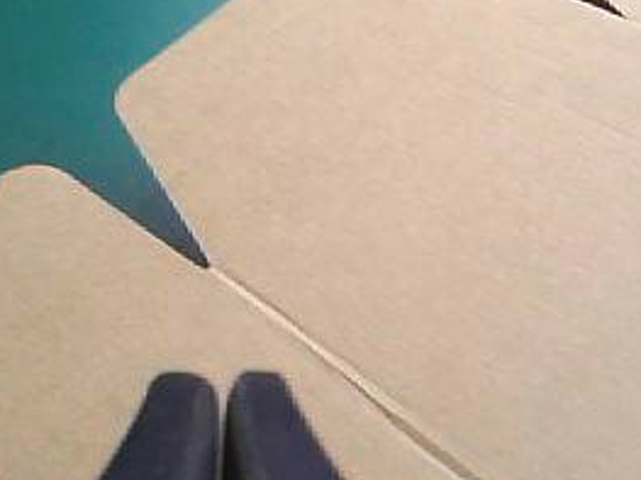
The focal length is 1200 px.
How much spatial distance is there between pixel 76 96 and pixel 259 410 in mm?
480

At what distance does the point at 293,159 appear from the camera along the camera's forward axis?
0.44 meters

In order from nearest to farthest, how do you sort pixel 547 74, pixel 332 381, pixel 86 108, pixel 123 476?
1. pixel 123 476
2. pixel 332 381
3. pixel 547 74
4. pixel 86 108

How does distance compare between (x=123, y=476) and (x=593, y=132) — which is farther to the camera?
(x=593, y=132)

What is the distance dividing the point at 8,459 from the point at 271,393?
29.2 cm

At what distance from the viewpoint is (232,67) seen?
1.562 feet

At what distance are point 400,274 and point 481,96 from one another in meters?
0.09

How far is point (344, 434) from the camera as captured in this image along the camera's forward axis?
0.37m

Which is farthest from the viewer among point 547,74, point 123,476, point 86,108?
point 86,108

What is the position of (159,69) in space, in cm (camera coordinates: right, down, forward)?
(-6.5, -6.9, 48.1)

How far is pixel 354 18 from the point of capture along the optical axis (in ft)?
1.59

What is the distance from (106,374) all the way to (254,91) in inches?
4.96

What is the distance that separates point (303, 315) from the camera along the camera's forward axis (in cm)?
39.8

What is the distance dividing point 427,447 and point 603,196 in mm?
109

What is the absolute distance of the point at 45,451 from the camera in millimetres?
388

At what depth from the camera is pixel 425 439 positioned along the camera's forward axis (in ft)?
1.19

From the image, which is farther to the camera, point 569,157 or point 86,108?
point 86,108

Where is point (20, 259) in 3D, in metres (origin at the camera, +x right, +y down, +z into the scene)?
(-0.114, 0.008, 0.451)

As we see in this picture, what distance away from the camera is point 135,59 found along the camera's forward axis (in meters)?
0.60

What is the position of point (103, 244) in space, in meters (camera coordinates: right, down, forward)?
(-0.082, 0.002, 0.452)

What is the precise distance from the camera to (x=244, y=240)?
16.58 inches

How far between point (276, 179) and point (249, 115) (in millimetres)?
35
